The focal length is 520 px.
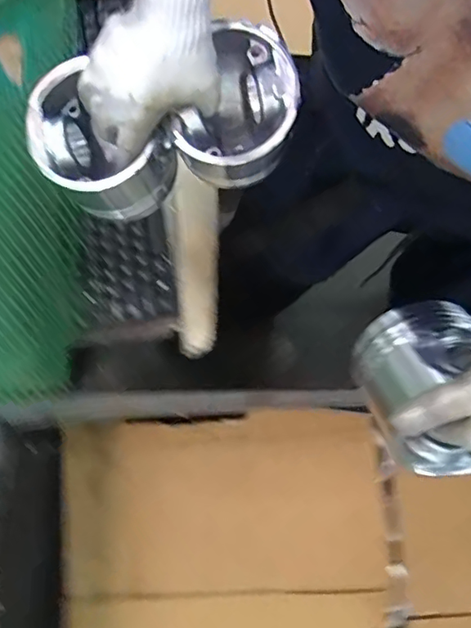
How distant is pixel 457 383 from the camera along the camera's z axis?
0.357m

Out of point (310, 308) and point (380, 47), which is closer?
point (380, 47)

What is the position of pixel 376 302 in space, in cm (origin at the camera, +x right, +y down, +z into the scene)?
(36.0, -2.8, 137.5)

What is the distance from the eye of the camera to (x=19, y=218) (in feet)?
1.906

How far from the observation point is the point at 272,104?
16.43 inches

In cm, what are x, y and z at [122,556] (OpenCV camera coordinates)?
(-17.8, 37.8, 80.8)

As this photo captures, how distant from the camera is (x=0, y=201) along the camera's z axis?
1.857ft

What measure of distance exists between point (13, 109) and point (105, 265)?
201 millimetres

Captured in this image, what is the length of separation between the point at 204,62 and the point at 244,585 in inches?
29.61

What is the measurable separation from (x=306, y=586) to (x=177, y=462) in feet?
0.889

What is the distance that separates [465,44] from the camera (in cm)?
22.7

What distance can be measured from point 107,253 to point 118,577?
0.512 meters

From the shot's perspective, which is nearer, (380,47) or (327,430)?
(380,47)

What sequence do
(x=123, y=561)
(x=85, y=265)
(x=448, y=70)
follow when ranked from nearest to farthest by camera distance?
1. (x=448, y=70)
2. (x=85, y=265)
3. (x=123, y=561)

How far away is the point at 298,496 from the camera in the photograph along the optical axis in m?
0.869

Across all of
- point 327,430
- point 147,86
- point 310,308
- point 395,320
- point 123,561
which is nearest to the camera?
point 147,86

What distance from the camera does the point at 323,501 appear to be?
2.838ft

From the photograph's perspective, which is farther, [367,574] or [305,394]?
[367,574]

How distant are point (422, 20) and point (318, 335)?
119.9cm

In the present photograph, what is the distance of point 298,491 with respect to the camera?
87.1 centimetres

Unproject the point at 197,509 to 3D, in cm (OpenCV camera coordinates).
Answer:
(-6.4, 31.8, 85.2)

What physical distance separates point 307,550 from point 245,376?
1.847ft

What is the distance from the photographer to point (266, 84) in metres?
0.418
